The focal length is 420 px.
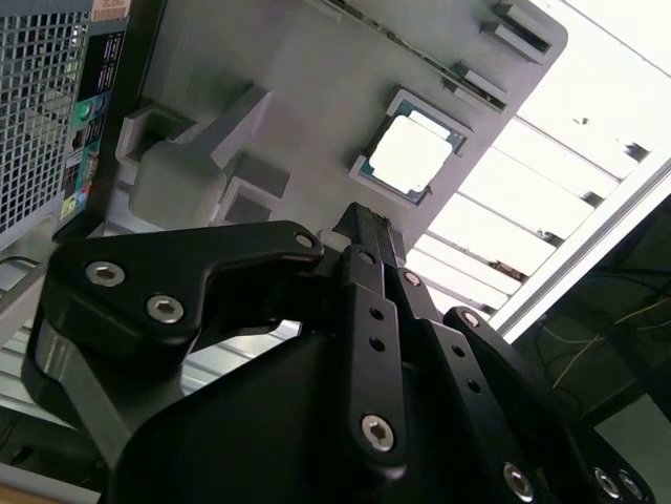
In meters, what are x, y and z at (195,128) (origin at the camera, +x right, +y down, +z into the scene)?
(-0.092, -0.081, 0.275)

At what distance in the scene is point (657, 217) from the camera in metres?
1.14

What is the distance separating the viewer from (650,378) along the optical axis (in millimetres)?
1234

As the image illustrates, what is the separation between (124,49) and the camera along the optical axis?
24.5cm

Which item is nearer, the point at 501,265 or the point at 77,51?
the point at 77,51

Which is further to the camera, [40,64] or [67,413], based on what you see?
[40,64]

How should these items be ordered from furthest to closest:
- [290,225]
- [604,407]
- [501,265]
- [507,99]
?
[604,407] > [501,265] > [507,99] > [290,225]

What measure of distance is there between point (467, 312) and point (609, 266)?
1348 millimetres

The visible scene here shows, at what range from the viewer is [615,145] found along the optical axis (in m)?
0.28

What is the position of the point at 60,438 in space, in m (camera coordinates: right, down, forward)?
(-1.253, 0.862, 1.877)

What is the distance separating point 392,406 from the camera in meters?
0.07

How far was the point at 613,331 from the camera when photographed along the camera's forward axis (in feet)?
4.53

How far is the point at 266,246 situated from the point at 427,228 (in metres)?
0.23

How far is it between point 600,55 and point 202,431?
0.30 meters

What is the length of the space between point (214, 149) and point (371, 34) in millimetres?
136

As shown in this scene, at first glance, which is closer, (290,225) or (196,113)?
(290,225)

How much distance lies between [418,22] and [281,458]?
24.8 centimetres

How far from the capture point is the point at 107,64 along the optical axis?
237 millimetres

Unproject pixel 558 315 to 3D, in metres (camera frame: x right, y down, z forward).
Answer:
(0.741, 0.217, 1.360)

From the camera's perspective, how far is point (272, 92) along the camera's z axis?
26.3cm

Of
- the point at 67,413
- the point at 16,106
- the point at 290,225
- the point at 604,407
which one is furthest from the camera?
the point at 604,407

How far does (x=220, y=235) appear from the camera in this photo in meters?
0.10

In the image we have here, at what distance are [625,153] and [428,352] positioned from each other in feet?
0.90
